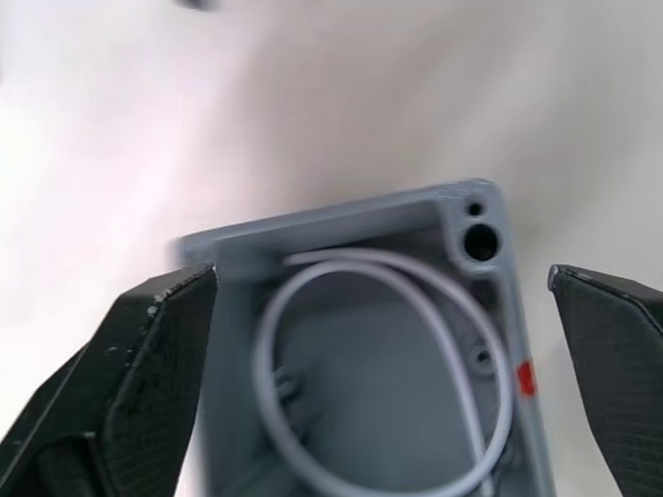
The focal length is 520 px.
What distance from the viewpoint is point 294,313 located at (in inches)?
5.83

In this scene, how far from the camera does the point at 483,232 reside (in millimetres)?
106

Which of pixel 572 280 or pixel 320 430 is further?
pixel 320 430

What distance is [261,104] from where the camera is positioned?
0.532 feet

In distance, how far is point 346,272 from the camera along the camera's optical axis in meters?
0.145

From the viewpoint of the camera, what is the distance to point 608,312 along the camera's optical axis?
3.19 inches

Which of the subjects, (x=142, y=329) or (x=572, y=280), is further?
(x=572, y=280)

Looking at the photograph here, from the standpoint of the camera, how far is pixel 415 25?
150 millimetres

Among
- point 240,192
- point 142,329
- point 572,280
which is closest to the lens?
point 142,329

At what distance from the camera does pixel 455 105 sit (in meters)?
0.146

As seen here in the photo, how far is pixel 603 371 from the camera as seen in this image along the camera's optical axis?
0.275 feet

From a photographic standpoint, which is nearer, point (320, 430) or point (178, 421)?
point (178, 421)

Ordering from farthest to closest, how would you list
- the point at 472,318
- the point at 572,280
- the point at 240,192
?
1. the point at 240,192
2. the point at 472,318
3. the point at 572,280

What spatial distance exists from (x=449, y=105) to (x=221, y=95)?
72 mm

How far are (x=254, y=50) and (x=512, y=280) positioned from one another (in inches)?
4.27

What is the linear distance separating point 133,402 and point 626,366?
0.069 m

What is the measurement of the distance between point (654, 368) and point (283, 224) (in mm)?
77

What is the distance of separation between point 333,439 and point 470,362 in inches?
1.81

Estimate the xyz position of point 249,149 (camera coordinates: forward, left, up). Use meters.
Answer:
(0.163, 0.026, 0.031)

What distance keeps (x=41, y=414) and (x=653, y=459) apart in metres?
0.080

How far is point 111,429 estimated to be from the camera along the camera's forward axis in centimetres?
5.9

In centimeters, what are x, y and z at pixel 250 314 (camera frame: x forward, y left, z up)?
(14.1, 2.2, -1.8)

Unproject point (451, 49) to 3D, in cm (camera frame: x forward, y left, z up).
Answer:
(14.7, -3.5, 5.7)
